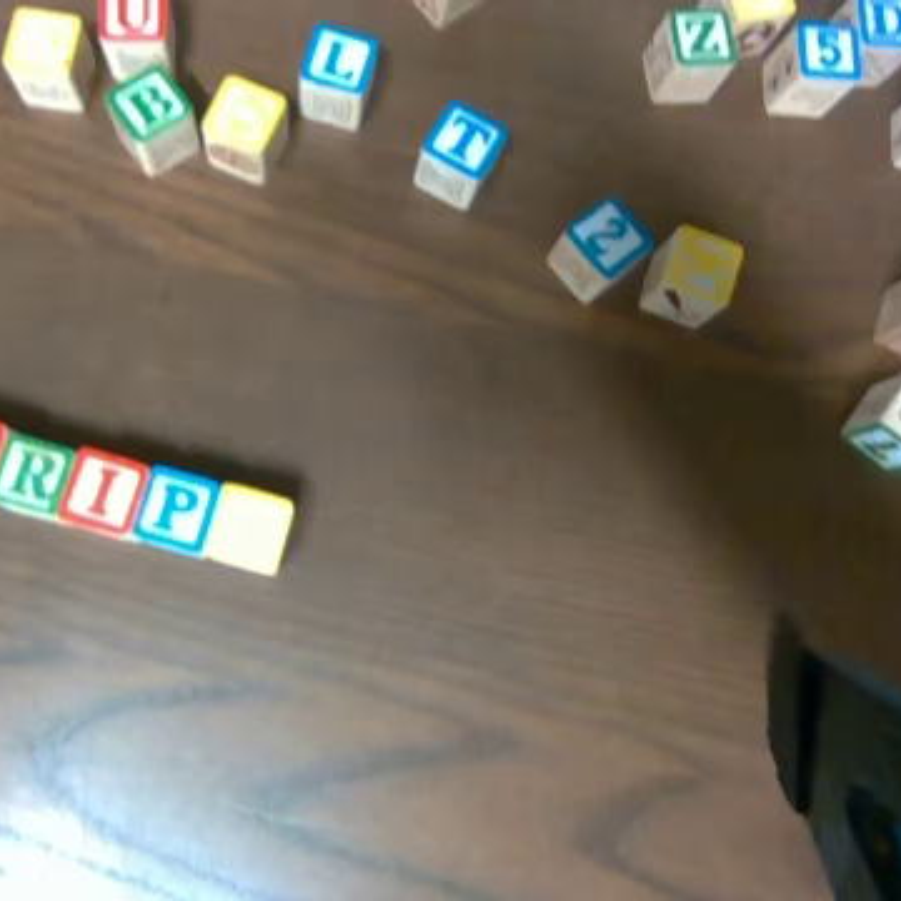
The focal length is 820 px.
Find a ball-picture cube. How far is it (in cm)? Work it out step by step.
Location: (606, 241)
Opposite edges: (564, 284), (631, 216)
Size in the image = √((631 − 564)² + (284 − 216)²) = 95 px
True size ≈ 4.0 cm
Distance = focal length × true size / size in the image = 820 × 4.0 / 95 = 34.5 cm
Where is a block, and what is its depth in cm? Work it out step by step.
Location: (466, 138)
Opposite edges: (438, 198), (480, 113)
Size in the image = √((480 − 438)² + (198 − 113)²) = 95 px
True size ≈ 4.1 cm
Distance = focal length × true size / size in the image = 820 × 4.1 / 95 = 35.4 cm
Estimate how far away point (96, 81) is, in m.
0.391
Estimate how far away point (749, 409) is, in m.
0.377
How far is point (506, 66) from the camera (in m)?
0.404
